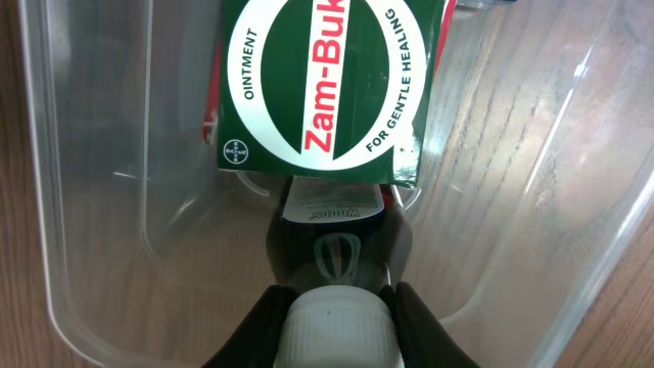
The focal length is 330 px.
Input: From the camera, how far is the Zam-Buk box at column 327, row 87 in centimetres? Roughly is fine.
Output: 9 cm.
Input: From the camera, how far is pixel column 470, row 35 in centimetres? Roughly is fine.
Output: 15 cm.
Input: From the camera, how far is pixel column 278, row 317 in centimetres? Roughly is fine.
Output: 8 cm.
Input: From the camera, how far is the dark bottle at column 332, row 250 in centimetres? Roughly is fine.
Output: 9 cm.
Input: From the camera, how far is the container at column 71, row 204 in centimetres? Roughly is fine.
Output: 18 cm.
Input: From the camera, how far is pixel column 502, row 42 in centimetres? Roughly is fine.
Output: 15 cm.
